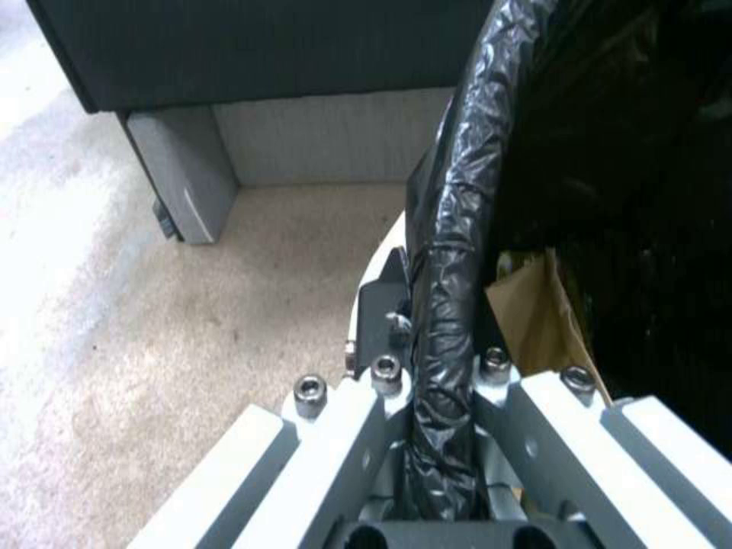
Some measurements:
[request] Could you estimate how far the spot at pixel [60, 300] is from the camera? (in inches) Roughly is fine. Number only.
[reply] 23
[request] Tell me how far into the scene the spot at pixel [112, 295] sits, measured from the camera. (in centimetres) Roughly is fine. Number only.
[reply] 57
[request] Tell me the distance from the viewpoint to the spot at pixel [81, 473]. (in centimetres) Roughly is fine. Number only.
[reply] 42
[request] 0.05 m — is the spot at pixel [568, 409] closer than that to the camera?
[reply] No.
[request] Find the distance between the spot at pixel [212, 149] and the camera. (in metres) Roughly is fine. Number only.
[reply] 0.59
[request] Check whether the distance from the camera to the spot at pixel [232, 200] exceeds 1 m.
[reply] No.
